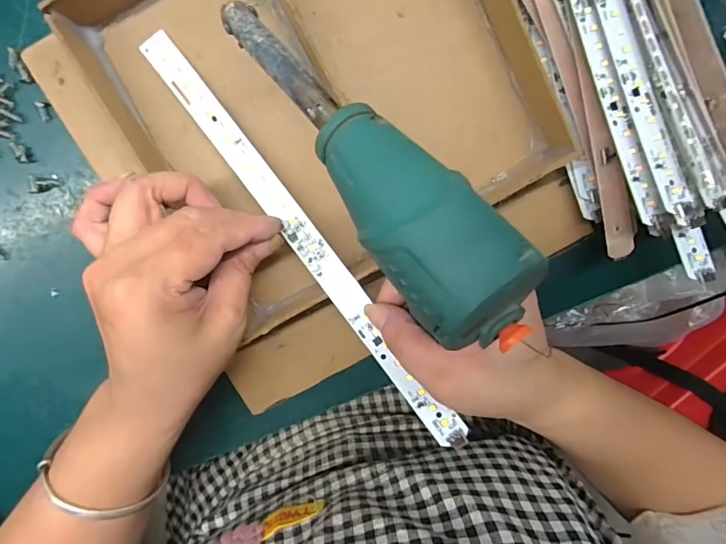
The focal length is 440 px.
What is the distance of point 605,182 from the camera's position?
251 mm

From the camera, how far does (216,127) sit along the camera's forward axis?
25.6 cm

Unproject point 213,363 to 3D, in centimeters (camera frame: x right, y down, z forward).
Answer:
(-7.6, 4.6, 22.2)

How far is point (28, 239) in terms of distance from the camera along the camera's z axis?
10.70 inches

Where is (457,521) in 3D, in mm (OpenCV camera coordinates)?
(46, 121, 213)

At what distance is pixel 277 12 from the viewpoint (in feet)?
0.845

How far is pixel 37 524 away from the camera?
9.20 inches

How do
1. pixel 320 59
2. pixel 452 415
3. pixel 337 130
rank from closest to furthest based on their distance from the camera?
pixel 337 130 → pixel 452 415 → pixel 320 59

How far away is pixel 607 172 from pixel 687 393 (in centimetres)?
51.6

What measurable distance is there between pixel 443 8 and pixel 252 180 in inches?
6.01

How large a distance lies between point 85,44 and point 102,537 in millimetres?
271

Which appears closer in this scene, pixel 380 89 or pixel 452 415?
pixel 452 415

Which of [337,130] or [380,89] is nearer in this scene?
[337,130]

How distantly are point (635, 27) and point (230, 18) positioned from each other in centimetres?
20.7

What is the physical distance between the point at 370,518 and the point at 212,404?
133 millimetres

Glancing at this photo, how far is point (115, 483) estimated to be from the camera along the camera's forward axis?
230 mm

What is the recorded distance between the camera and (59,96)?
25.7 cm

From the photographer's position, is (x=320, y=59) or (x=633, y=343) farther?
(x=633, y=343)

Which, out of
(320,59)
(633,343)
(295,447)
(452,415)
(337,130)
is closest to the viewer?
(337,130)

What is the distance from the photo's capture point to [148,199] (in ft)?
0.726

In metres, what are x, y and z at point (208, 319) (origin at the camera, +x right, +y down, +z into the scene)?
(-0.077, 0.024, 0.219)

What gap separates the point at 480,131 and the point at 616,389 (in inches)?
7.03

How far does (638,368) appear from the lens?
68.0cm
